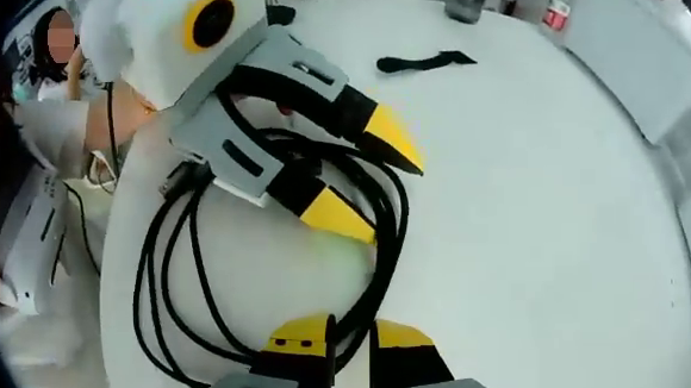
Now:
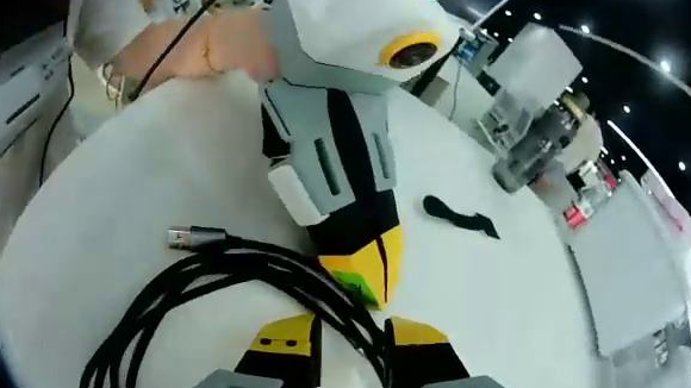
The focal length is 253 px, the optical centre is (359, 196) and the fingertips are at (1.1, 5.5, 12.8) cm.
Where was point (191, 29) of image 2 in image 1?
[114, 97]
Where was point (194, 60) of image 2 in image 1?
[139, 112]
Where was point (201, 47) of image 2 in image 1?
[136, 102]
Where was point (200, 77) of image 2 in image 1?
[152, 119]
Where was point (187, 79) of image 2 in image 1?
[145, 125]
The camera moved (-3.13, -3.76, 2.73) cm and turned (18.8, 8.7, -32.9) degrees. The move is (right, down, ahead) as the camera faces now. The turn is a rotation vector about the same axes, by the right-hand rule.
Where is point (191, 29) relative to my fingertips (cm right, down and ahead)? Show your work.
In image 1: (114, 97)
Lens distortion: too large to triangulate
Depth by eye ≈ 14.7 cm
Right of the camera ≈ -14.7 cm
Down from the camera ≈ -14.7 cm
From the fingertips = (right, down, depth) - fingertips = (-14.7, -14.7, 14.7) - (1.1, 5.5, 12.8) = (-15.8, -20.2, 1.9) cm
Between the fingers? no
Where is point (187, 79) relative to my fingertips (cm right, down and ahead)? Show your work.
In image 1: (145, 125)
Lens distortion: too large to triangulate
Depth by eye ≈ 18.0 cm
Right of the camera ≈ -16.3 cm
Down from the camera ≈ -11.2 cm
From the fingertips = (right, down, depth) - fingertips = (-16.3, -11.2, 18.0) - (1.1, 5.5, 12.8) = (-17.4, -16.7, 5.2) cm
Between the fingers? no
